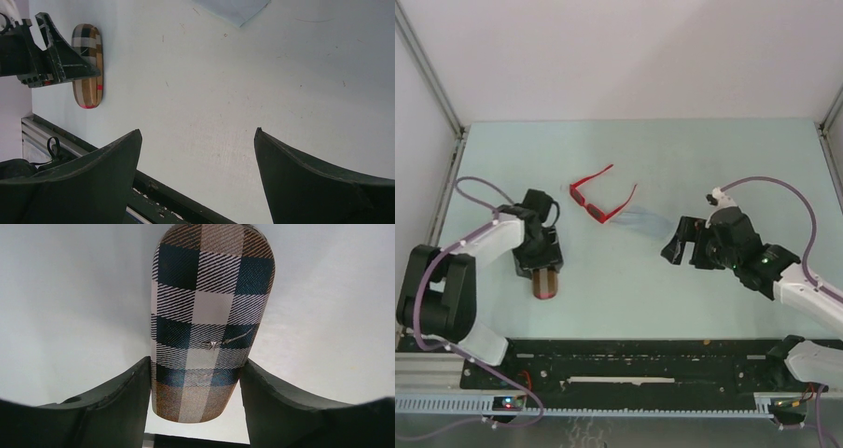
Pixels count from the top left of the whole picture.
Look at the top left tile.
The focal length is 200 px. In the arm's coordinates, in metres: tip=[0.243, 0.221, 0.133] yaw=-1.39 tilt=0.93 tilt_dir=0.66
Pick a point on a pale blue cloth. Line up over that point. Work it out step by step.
Pale blue cloth: at (233, 9)
Spot straight below the gripper: (249, 116)
Offset right in the image: about -0.022 m
Offset up in the image: about 0.133 m
Image right, in the arm's axes = (cos(yaw), sin(yaw)) = (cos(-1.39), sin(-1.39)) = (0.180, -0.984)
Image up, in the arm's axes = (-sin(yaw), cos(yaw)) = (0.984, 0.180)
Move = offset right * image right + offset up * image up = -0.022 * (0.180, -0.984) + 0.133 * (0.984, 0.180) = (0.127, 0.046) m
New position = tip + move = (0.243, 0.221) + (0.127, 0.046) = (0.370, 0.267) m
Length of the move = sqrt(0.127^2 + 0.046^2) = 0.135 m
Lined up already (within 0.02 m)? 0.135 >= 0.02, so no
